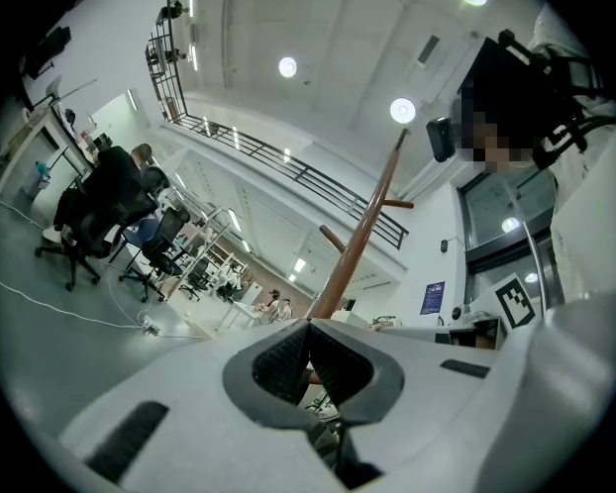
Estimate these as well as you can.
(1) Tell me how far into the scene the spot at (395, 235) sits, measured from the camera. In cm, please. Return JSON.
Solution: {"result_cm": 310.3}
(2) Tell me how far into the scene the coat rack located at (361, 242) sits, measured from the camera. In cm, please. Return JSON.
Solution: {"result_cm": 25.6}
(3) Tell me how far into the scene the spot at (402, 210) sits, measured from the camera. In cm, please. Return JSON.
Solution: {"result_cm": 349.7}
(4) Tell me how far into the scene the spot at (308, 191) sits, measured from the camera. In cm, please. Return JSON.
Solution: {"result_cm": 274.0}
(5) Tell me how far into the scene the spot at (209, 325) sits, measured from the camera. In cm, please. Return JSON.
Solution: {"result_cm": 280.4}
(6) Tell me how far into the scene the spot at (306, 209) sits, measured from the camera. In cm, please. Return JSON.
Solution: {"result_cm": 266.0}
